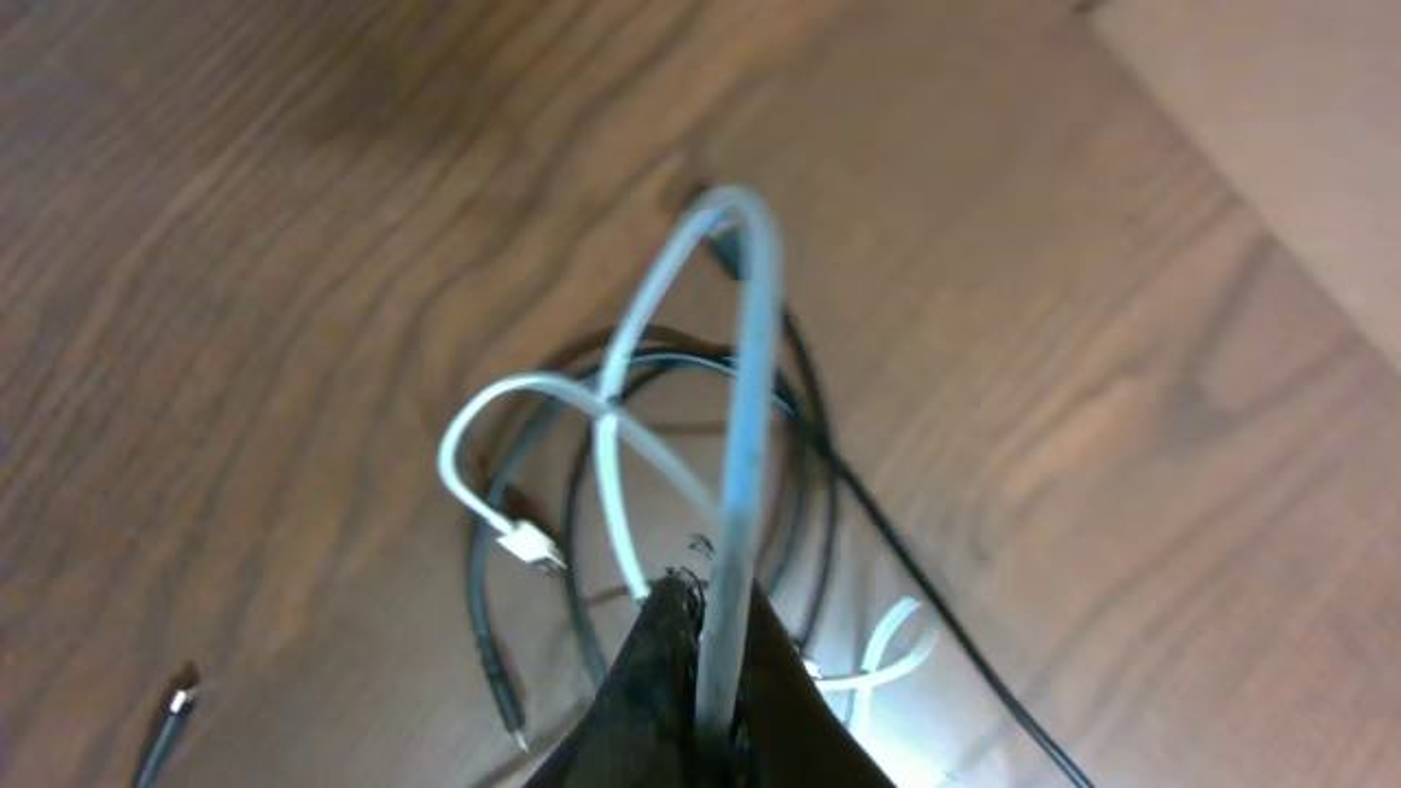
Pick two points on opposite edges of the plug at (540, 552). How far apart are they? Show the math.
True size ≈ 2.2 cm
Edges: (512, 531), (561, 568)
Size in pixels = √((561 - 512)² + (568 - 531)²) = 61 px
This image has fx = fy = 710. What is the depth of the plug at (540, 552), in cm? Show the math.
Distance = focal length · true size / size in pixels = 710 · 2.2 / 61 = 25.6 cm
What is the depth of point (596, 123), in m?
0.25
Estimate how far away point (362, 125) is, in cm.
23.8
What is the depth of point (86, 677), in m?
0.23
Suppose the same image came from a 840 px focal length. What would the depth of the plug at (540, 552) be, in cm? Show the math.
Distance = focal length · true size / size in pixels = 840 · 2.2 / 61 = 30.3 cm
